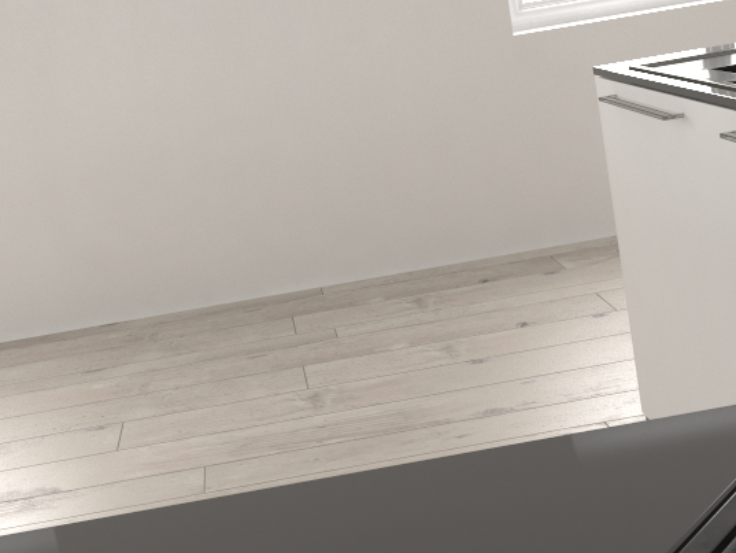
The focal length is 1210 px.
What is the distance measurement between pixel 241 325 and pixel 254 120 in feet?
2.57

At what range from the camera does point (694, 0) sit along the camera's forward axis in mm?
4816

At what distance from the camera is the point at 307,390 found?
11.8 ft

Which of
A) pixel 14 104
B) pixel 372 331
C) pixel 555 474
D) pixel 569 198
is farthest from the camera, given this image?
pixel 569 198

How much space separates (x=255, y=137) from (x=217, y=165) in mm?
179

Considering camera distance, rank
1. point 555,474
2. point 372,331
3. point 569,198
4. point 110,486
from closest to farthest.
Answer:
point 555,474 → point 110,486 → point 372,331 → point 569,198

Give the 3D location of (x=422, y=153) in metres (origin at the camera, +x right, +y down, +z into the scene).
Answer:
(0.21, -0.47, 4.64)

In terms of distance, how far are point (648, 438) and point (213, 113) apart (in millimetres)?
3879

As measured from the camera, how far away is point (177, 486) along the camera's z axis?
3.07 meters

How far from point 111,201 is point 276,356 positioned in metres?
1.04

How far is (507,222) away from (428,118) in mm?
512

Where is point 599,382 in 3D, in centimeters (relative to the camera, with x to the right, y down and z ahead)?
(61, 27, 334)

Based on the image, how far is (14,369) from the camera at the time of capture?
422cm

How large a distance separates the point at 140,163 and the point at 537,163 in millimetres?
1520

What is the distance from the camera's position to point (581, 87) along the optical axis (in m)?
4.65

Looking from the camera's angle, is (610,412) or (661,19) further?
(661,19)

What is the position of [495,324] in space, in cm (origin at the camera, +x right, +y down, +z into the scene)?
(40, 14, 394)

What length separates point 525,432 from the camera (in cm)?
309

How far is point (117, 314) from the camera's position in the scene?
465 centimetres

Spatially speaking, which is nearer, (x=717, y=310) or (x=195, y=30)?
(x=717, y=310)

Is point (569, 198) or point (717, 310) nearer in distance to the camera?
point (717, 310)

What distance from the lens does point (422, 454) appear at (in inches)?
120

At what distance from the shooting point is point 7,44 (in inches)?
171
